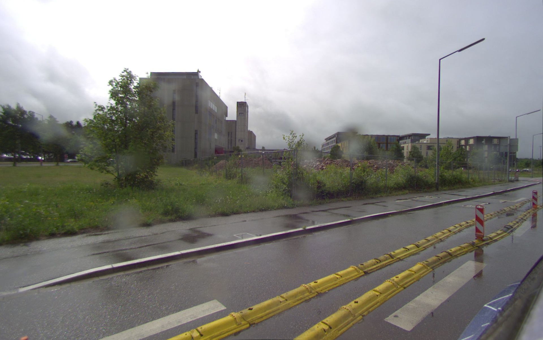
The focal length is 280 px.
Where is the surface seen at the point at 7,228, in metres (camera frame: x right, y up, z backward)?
(-4.89, -1.11, -5.27)

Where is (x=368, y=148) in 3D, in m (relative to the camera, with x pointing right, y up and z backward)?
(23.27, 3.97, -65.19)

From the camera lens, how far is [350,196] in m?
12.4

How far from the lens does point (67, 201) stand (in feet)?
26.2

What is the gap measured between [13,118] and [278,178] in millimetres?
57252

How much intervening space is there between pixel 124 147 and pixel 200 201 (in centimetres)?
633

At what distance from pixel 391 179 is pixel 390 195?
7.11 feet

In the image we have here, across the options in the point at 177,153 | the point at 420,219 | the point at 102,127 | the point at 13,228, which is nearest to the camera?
the point at 13,228

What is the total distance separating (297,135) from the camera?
36.8ft

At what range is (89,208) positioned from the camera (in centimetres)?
752

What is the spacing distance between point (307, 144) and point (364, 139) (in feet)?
201

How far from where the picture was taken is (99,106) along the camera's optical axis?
12761 mm

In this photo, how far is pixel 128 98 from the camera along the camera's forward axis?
1340 centimetres

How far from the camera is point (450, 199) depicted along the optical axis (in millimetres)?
13161

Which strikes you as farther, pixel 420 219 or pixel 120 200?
pixel 120 200

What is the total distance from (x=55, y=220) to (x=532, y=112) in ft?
162

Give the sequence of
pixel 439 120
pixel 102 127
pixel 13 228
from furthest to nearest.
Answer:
pixel 439 120, pixel 102 127, pixel 13 228

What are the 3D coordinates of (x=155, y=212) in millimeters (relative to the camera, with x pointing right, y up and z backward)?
(-2926, -1149, -7297)

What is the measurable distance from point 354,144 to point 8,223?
67.7m

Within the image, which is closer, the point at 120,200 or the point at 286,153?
the point at 120,200

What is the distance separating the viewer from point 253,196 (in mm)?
11227

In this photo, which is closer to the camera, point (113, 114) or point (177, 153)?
point (113, 114)

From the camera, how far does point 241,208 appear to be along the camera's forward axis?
8.58 metres
